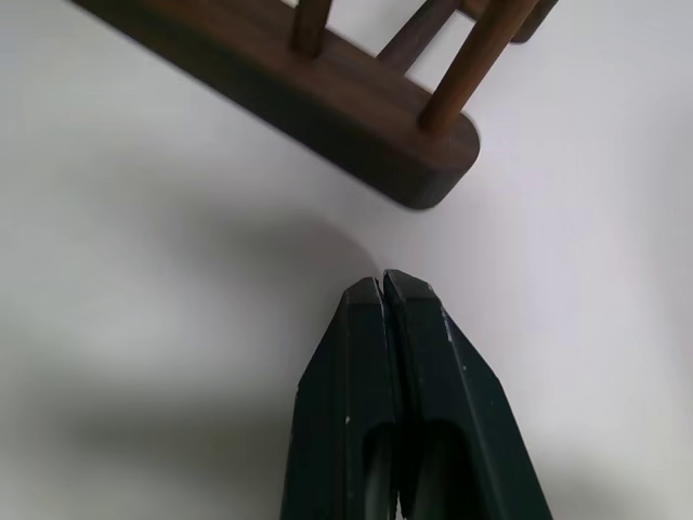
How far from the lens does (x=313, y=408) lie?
60mm

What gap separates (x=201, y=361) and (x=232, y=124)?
6.3cm

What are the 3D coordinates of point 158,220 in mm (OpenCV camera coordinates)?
(-44, -10, 102)

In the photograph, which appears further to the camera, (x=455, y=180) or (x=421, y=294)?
(x=455, y=180)

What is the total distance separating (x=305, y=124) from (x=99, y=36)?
0.066m

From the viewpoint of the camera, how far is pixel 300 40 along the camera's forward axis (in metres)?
0.100

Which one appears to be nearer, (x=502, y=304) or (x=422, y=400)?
(x=422, y=400)

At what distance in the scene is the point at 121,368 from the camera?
0.291 ft

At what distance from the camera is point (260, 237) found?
10.6 centimetres

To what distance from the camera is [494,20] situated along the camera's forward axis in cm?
7.7

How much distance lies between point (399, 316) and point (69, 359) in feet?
0.224

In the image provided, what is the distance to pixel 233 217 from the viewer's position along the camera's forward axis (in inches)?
4.19

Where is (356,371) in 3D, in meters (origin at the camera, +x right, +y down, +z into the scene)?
(0.002, 0.016, 0.063)

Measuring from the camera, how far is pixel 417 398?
0.194 ft

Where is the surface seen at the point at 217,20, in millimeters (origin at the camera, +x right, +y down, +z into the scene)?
(-30, -59, 103)

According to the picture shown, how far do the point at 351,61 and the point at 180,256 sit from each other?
0.064 meters

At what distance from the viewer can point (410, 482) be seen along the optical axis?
0.064 metres

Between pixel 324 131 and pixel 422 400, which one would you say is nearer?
pixel 422 400

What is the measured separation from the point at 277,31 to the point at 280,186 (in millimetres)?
38

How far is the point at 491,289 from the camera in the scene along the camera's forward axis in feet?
0.370
